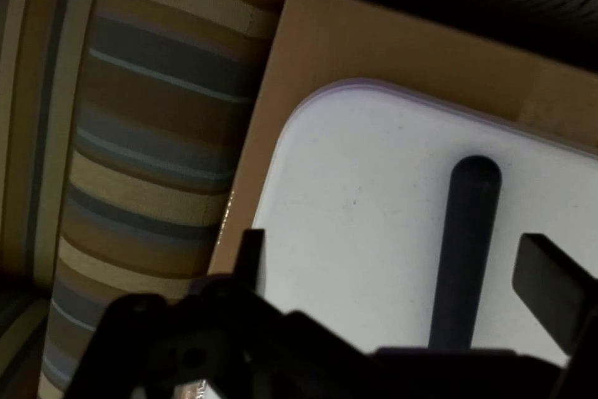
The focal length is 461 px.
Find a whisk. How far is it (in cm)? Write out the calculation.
Location: (465, 252)
Endpoints: (440, 249), (487, 257)
Size in pixels = √((487 - 440)² + (257 - 249)²) = 48 px
Physical size ≈ 2.4 cm
Depth = focal length · physical size / size in pixels = 461 · 2.4 / 48 = 23.0 cm
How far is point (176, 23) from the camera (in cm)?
30.1
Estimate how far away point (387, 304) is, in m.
0.275
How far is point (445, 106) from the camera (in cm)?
24.4
